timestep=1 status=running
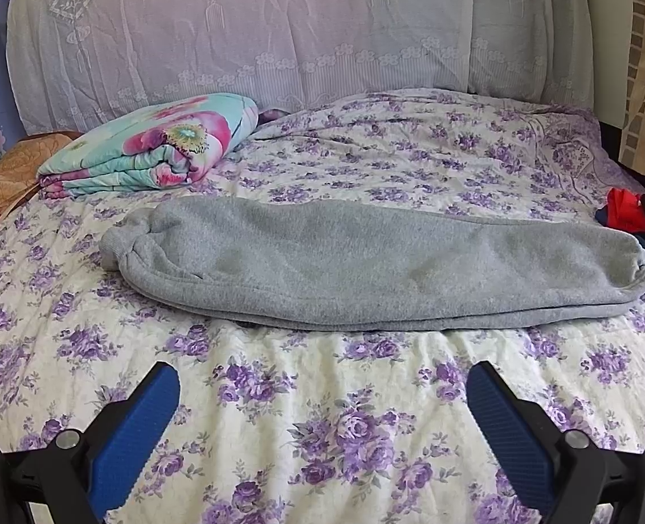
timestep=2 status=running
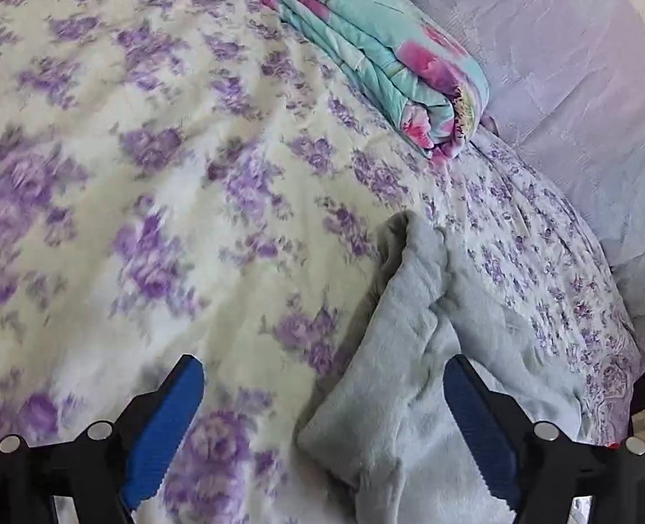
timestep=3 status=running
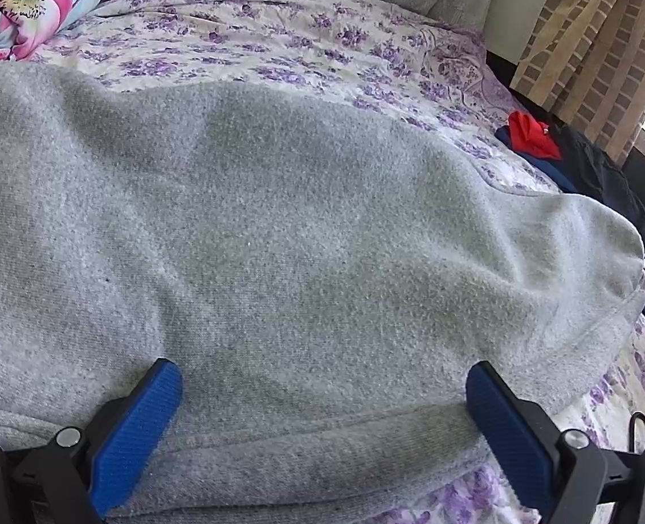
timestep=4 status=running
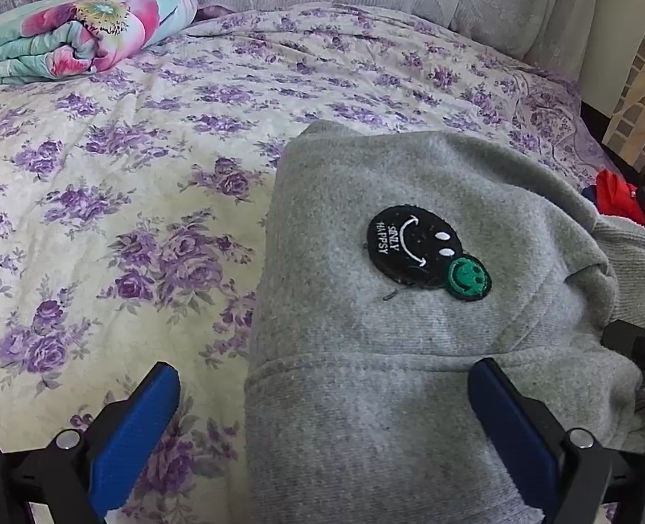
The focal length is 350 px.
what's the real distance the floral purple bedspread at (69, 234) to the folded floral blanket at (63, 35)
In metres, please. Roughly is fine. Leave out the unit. 0.36
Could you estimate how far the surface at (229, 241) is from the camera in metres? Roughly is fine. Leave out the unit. 0.19
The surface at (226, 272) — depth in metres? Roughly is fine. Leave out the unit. 0.17
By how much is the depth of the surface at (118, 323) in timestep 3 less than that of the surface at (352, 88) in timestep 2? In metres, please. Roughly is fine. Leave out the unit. 0.32
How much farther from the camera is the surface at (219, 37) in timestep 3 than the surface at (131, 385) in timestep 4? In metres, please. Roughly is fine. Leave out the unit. 0.39
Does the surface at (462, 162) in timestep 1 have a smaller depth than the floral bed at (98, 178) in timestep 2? no
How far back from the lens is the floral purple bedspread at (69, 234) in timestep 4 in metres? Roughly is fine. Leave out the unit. 0.16
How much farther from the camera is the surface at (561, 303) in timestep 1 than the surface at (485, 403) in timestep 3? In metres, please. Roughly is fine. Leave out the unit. 0.18
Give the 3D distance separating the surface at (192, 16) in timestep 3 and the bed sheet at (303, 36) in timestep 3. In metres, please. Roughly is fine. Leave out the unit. 0.23
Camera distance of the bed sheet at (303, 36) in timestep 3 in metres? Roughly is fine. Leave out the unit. 0.60
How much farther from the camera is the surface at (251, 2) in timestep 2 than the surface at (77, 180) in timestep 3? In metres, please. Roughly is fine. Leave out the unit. 0.25
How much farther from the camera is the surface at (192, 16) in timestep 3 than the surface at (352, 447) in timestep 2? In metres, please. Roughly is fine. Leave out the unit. 0.34
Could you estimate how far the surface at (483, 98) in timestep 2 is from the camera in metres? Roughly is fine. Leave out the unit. 0.61
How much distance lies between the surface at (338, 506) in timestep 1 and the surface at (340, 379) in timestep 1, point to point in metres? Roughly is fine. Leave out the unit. 0.10
